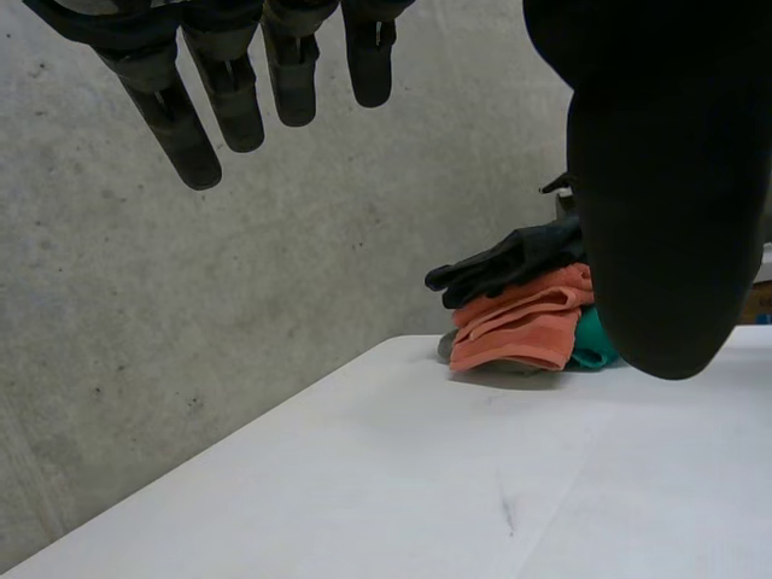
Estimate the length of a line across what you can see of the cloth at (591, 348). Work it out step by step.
True size ≈ 6.5 cm
Endpoints: (578, 322), (600, 367)
Apparent size = sqrt((600 - 578)^2 + (367 - 322)^2) = 50 px
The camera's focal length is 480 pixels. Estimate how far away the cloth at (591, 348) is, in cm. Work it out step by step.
Depth = focal length * true size / apparent size = 480 * 6.5 / 50 = 62.4 cm
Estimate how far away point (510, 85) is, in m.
1.443
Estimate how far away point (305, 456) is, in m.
0.600
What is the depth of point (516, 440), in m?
0.498
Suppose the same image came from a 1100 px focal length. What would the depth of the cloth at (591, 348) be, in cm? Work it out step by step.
Depth = focal length * true size / apparent size = 1100 * 6.5 / 50 = 143.0 cm
